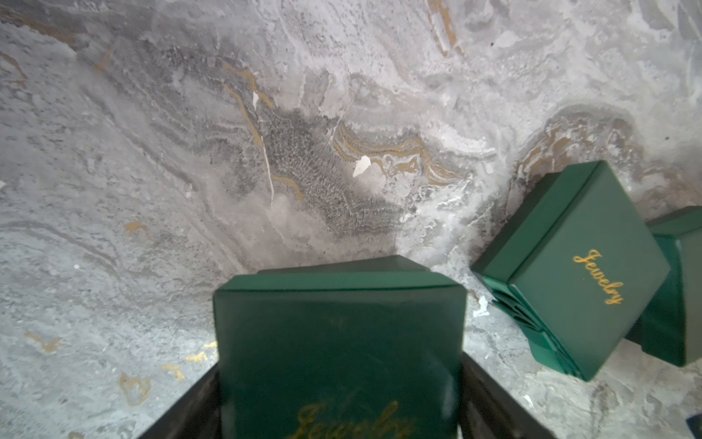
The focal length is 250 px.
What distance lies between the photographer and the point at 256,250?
127mm

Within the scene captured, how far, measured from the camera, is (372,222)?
13.9 cm

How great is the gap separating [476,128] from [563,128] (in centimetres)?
6.7

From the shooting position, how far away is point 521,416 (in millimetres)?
63

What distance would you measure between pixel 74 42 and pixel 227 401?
0.484 feet

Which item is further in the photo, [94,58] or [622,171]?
[622,171]

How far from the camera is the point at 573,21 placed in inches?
6.16

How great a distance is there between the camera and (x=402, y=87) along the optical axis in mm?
136

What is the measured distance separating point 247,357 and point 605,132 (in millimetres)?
251

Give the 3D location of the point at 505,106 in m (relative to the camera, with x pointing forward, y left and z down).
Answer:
(0.151, -0.099, -0.068)

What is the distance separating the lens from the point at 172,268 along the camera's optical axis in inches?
4.69

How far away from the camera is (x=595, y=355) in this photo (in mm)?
137

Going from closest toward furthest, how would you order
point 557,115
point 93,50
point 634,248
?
point 93,50 → point 634,248 → point 557,115

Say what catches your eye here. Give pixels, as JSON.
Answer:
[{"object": "held green box", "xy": [337, 330]}]

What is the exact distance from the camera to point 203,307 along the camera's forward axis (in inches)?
4.87

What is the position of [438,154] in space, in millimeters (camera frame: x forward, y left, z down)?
(144, -55, -39)

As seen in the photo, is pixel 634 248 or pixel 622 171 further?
pixel 622 171
